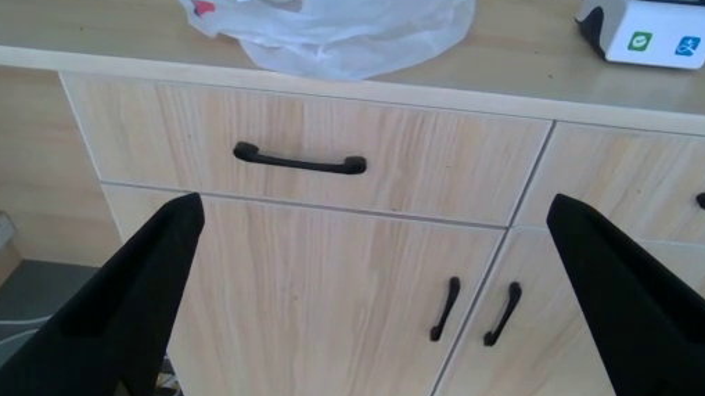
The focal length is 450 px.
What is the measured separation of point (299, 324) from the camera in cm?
65.4

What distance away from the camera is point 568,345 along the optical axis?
2.080 ft

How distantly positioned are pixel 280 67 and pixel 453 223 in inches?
9.65

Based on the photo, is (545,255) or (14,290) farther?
(14,290)

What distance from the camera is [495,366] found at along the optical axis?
0.681 m

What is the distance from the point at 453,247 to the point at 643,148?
0.206 meters

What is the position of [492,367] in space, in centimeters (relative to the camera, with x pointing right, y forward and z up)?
(21.4, 68.5, -25.8)

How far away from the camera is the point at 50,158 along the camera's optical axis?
112.0 centimetres

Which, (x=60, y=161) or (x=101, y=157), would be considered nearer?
(x=101, y=157)

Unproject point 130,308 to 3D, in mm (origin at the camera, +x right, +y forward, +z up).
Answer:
(-42, 86, -21)

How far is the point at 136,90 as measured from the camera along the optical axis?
42.9cm

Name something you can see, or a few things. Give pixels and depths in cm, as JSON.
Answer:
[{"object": "bag", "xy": [333, 17], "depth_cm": 36.5}]

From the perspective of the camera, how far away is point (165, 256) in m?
0.102

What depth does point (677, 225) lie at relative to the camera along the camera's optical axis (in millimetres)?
477

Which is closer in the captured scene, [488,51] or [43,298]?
[488,51]

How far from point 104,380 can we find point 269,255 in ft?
1.606

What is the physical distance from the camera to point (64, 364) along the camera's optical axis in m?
0.072

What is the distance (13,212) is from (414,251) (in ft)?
4.085
